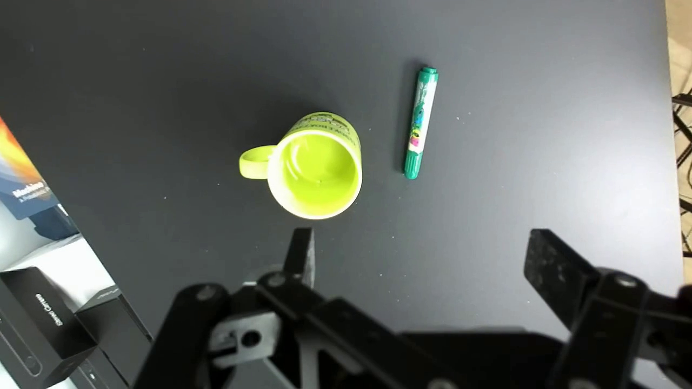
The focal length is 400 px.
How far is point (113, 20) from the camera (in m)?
0.41
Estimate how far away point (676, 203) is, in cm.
45.8
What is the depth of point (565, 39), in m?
0.40
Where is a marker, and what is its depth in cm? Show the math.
Pixel: (421, 123)
Edge pixels: (407, 178), (430, 67)
Apparent span = sqrt((430 - 407)**2 + (178 - 67)**2) = 113 px
Physical span ~ 11.9 cm
Distance from the camera = focal length * physical span / apparent span = 400 * 11.9 / 113 = 42.1 cm
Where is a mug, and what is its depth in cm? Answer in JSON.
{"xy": [319, 175], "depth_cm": 45.3}
